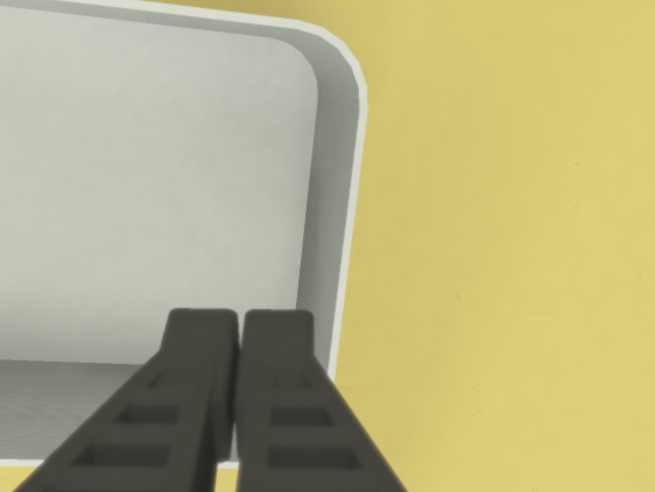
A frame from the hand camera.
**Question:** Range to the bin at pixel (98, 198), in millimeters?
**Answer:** The bin at pixel (98, 198) lies at roughly 294 millimeters from the camera.

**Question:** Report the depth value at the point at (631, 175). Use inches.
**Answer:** From where the picture was taken, the point at (631, 175) is about 13.3 inches away.

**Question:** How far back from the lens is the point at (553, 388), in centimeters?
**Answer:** The point at (553, 388) lies at roughly 35.9 centimeters from the camera.

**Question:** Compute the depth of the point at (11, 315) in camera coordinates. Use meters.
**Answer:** From the viewpoint of this photo, the point at (11, 315) is 0.299 meters away.

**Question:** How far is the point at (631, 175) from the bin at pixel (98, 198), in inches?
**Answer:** Straight-line distance, the point at (631, 175) to the bin at pixel (98, 198): 9.6 inches.

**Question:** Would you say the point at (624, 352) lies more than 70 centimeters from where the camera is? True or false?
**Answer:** false

